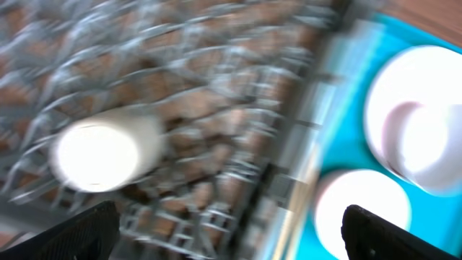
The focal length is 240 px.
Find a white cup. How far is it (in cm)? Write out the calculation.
Position in the image: (97, 149)
Edges: (95, 115), (121, 187)
Size in the image = sqrt((121 - 95)**2 + (187 - 115)**2) = 77 px
True size ~ 5.8 cm
Distance from the camera = focal length * true size / size in the image = 240 * 5.8 / 77 = 18.1 cm
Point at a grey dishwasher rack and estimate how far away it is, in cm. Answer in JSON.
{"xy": [217, 87], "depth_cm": 28.4}
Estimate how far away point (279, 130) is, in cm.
28.9
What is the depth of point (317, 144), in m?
0.216
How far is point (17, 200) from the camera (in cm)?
25.8
